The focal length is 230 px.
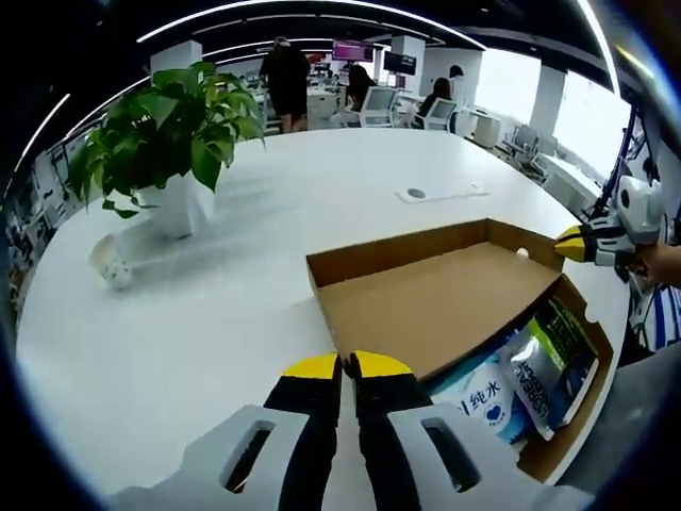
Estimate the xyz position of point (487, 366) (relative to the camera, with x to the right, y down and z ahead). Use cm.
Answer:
(13.2, 10.6, 16.3)

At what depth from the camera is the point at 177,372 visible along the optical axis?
18.1 cm

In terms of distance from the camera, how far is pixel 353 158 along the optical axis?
60.3 centimetres

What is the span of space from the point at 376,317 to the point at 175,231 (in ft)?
1.270

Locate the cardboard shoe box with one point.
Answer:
(583, 410)

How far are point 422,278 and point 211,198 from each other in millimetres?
407

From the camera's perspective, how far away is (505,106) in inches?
128.37

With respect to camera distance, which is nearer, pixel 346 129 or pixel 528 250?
pixel 528 250

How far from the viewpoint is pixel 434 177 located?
545 millimetres

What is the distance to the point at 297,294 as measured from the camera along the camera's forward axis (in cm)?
27.7

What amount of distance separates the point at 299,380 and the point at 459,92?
13.383 feet

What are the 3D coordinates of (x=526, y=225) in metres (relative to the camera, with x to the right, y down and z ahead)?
(0.441, -0.071, 0.427)

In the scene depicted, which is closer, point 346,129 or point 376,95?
point 346,129

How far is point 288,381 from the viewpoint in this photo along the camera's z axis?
0.079 metres

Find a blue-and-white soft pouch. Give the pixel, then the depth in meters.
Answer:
(481,392), 0.149 meters

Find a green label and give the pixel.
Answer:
[555, 343]

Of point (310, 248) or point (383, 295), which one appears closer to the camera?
point (383, 295)

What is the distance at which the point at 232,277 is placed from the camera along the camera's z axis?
0.947 feet

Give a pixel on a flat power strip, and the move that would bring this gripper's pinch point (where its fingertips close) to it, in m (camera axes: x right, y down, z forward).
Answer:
[436,194], offset (0.206, -0.188, 0.355)

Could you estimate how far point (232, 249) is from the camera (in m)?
0.327

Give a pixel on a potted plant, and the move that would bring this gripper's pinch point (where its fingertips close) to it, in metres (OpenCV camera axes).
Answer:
(170,138), offset (-0.228, -0.199, 0.070)

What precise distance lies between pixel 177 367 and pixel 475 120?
18.028 feet
